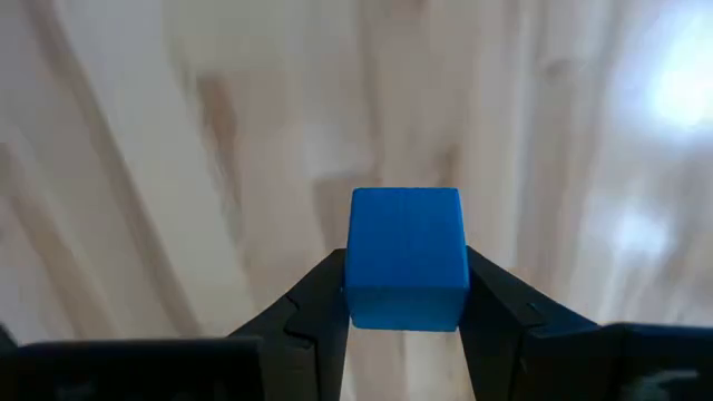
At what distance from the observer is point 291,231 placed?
21.7cm

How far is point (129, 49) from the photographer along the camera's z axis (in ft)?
0.532

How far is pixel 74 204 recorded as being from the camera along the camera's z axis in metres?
0.184

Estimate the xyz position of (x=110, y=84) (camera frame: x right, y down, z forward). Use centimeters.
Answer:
(-11.7, -5.4, 16.6)

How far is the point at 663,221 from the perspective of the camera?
281 millimetres

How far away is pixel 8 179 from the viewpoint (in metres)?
0.173

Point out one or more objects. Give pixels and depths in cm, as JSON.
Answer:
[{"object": "blue block", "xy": [407, 258], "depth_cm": 8.8}]

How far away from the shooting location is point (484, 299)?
7.6 centimetres

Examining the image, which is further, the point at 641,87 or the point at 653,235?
the point at 653,235

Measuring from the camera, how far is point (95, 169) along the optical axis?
0.590 ft

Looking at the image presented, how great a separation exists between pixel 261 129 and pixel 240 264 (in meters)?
0.084

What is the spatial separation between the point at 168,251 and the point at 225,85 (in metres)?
0.100

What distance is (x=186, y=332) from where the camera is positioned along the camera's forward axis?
0.231 metres

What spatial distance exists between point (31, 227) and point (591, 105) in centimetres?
32.5

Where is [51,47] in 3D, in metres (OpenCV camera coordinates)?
(-0.136, -0.067, 0.156)

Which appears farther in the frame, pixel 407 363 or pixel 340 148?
pixel 407 363

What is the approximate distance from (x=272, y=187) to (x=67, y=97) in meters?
0.102

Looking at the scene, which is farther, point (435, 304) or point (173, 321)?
point (173, 321)
